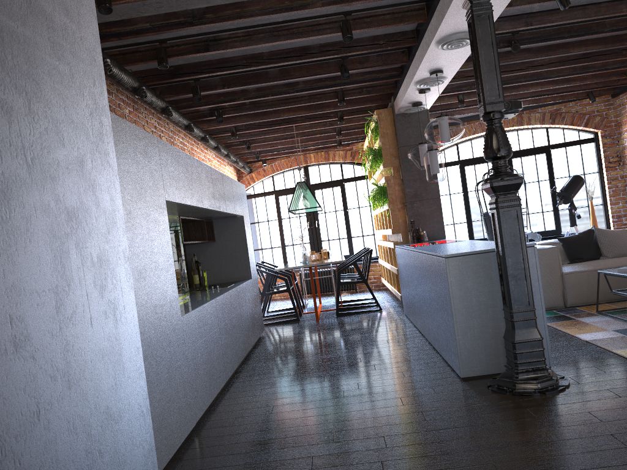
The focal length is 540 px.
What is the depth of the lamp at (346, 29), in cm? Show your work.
Opposite edges: (343, 15), (349, 42)
True size ≈ 21.0 cm
Size in the image = √((349 - 343)² + (42 - 15)²) = 28 px
Depth = focal length × true size / size in the image = 540 × 21.0 / 28 = 405.0 cm
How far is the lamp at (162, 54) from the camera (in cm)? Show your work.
Opposite edges: (160, 42), (163, 69)
True size ≈ 21.3 cm
Size in the image = √((163 - 160)² + (69 - 42)²) = 27 px
Depth = focal length × true size / size in the image = 540 × 21.3 / 27 = 426.0 cm
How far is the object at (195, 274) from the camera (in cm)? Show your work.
Opposite edges: (194, 254), (198, 289)
True size ≈ 38.2 cm
Size in the image = √((198 - 194)² + (289 - 254)²) = 35 px
Depth = focal length × true size / size in the image = 540 × 38.2 / 35 = 589.4 cm
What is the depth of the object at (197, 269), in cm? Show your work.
Opposite edges: (194, 253), (199, 289)
True size ≈ 40.2 cm
Size in the image = √((199 - 194)² + (289 - 253)²) = 36 px
Depth = focal length × true size / size in the image = 540 × 40.2 / 36 = 603.0 cm
